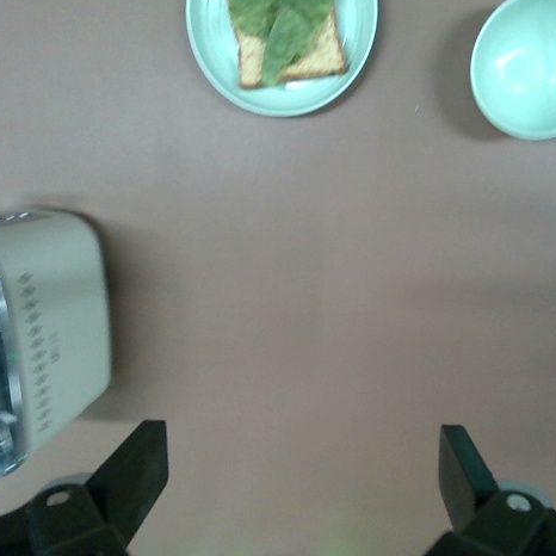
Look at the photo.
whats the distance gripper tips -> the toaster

396 millimeters, roughly.

